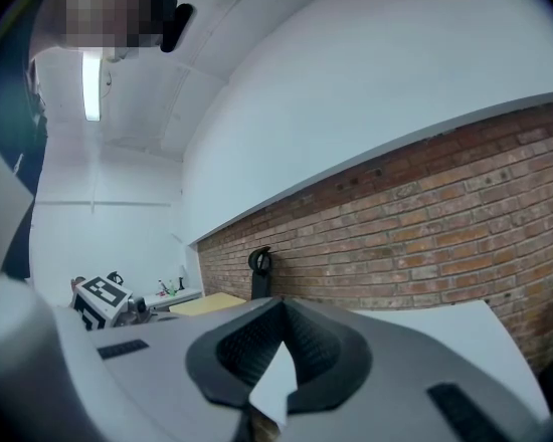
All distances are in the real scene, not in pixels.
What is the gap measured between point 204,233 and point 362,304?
4.918ft

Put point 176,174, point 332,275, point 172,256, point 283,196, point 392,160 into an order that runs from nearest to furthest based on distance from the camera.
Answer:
1. point 392,160
2. point 332,275
3. point 283,196
4. point 172,256
5. point 176,174

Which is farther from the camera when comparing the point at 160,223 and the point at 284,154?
the point at 160,223

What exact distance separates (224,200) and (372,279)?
1138 millimetres

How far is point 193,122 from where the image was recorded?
184.3 cm

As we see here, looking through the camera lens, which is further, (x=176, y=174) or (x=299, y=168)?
(x=176, y=174)

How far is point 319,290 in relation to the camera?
753mm

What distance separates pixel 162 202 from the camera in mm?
2032

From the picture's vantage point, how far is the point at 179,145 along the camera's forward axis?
2.185m

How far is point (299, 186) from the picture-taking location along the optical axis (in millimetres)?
746

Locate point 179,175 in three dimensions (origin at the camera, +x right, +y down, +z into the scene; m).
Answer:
(-1.647, -0.775, 2.338)

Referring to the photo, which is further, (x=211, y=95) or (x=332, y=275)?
(x=211, y=95)

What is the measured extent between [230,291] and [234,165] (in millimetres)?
1179

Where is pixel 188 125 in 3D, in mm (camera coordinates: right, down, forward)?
(-1288, -1380, 1868)

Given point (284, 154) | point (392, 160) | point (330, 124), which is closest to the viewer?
point (392, 160)

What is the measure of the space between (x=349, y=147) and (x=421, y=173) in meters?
0.314

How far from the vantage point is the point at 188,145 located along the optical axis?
223.5 cm

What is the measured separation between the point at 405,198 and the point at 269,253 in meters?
0.773

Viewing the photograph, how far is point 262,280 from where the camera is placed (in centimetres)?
83.4

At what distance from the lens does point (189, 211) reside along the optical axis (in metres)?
1.936

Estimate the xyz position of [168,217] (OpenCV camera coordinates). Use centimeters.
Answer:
(-160.3, -6.2, 204.0)

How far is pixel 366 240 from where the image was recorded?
23.55 inches

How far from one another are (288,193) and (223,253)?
103.9 centimetres
